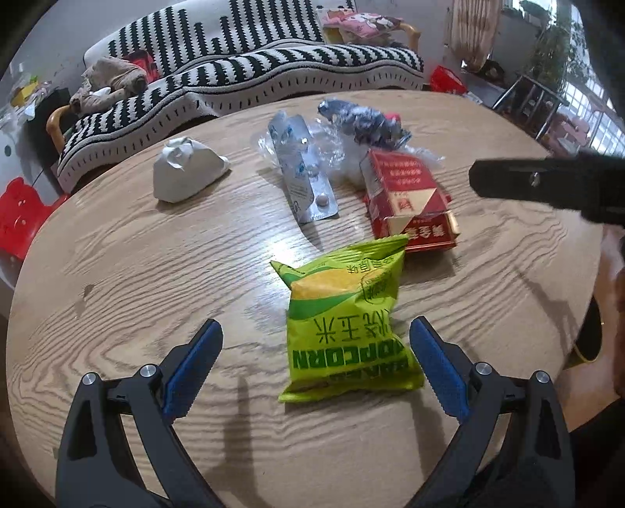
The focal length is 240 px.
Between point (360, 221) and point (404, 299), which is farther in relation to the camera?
point (360, 221)

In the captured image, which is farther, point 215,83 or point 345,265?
point 215,83

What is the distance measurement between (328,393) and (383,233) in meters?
0.111

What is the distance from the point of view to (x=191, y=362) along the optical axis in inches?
3.08

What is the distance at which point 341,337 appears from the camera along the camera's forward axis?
0.104 m

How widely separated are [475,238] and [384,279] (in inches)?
5.38

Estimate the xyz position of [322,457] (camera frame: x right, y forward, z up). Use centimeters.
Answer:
(0.5, 9.9, -11.5)

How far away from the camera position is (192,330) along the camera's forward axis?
146 millimetres

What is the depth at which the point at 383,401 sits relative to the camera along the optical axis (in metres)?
0.117

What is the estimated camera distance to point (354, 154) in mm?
200

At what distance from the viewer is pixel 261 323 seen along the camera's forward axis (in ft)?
0.490

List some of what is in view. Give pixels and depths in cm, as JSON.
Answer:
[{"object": "green popcorn bag", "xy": [346, 324], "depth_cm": 10.4}, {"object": "wooden table", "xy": [116, 273], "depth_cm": 17.4}]

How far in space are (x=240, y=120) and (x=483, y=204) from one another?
14.55 inches

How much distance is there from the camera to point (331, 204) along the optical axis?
0.199 metres

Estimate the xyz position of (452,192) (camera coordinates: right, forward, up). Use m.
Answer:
(0.148, 0.220, 0.065)

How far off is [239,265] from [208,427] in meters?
0.119

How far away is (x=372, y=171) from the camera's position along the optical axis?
179 millimetres

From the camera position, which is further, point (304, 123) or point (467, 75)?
point (467, 75)
